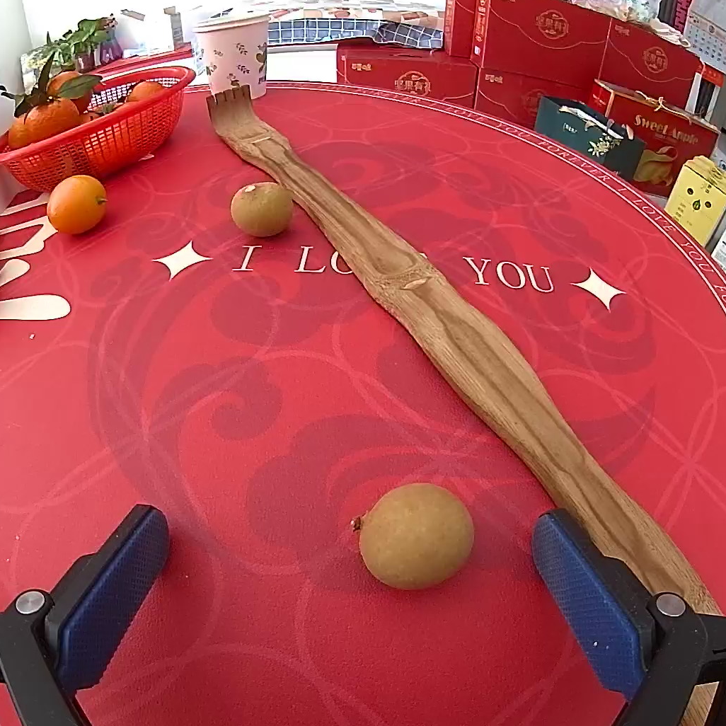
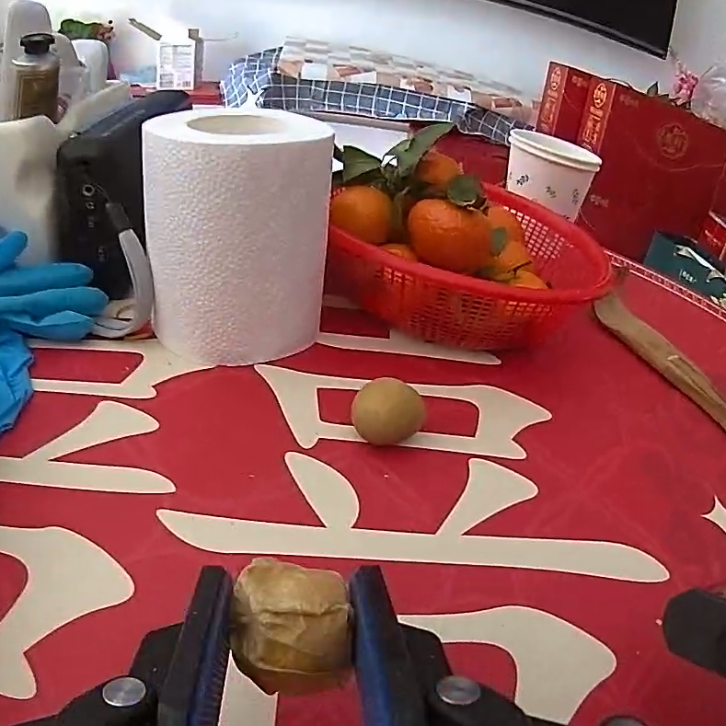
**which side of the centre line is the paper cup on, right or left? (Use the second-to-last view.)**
left

